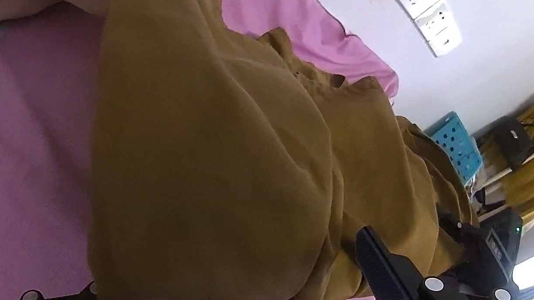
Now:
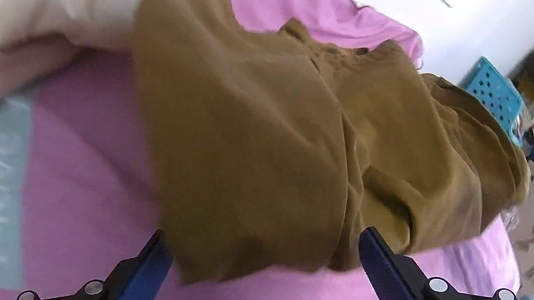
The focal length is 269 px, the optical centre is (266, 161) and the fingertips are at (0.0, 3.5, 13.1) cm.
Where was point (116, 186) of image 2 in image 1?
[44, 161]
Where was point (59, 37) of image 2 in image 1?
out of view
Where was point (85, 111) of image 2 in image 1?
[39, 70]
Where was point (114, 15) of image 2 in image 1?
out of view
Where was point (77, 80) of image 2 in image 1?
[41, 34]
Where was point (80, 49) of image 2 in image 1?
[54, 0]
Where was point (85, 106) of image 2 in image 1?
[41, 64]
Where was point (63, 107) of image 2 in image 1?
[18, 59]
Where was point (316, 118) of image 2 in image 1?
[301, 136]
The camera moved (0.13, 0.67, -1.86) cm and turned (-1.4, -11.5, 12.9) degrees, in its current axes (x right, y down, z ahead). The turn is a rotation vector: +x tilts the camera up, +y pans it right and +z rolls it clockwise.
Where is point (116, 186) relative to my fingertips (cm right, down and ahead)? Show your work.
Same point in image 1: (44, 161)
Lens distortion: too large to triangulate
Depth ~ 17.1 cm
Right of the camera ~ -10.8 cm
Down from the camera ~ 1.7 cm
Offset = (right, down, depth) - fingertips = (-10.8, 1.7, 17.1) - (0.0, 3.5, 13.1) = (-10.8, -1.8, 4.0) cm
Between the fingers? no
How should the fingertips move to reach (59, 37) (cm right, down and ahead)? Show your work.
Same point in image 1: out of view, so can't triangulate
Depth ~ 14.5 cm
Right of the camera ~ -16.0 cm
Down from the camera ~ -9.6 cm
Offset = (right, down, depth) - fingertips = (-16.0, -9.6, 14.5) - (0.0, 3.5, 13.1) = (-16.0, -13.1, 1.4) cm
Between the fingers? no
